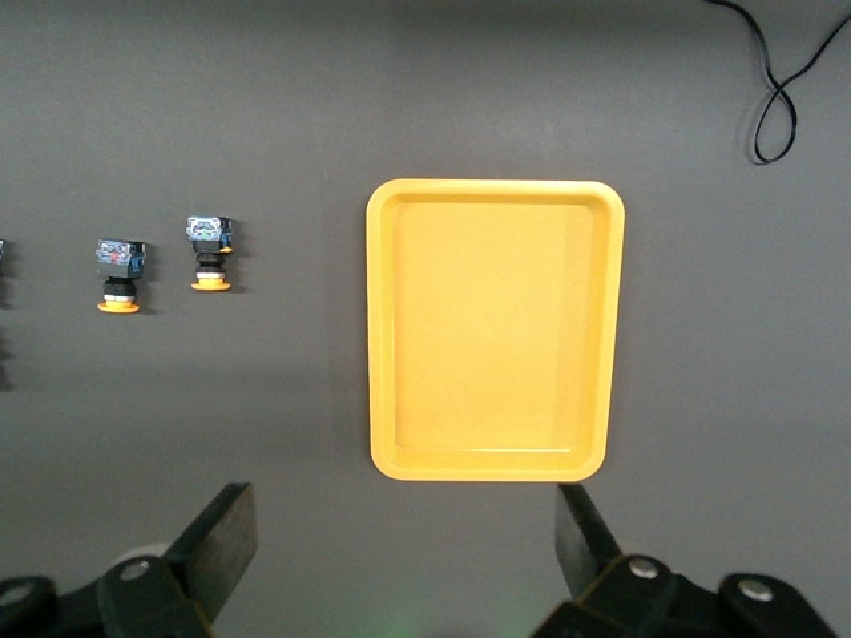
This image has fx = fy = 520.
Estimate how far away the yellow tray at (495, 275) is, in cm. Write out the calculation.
Real size ≈ 33.3 cm
Edges: (491, 480), (495, 181)
Size in the image = √((495 - 491)² + (480 - 181)²) = 299 px
Distance = focal length × real size / size in the image = 520 × 33.3 / 299 = 57.9 cm
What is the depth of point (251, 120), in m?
0.543
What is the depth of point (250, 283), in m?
0.578
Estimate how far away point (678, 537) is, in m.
0.632
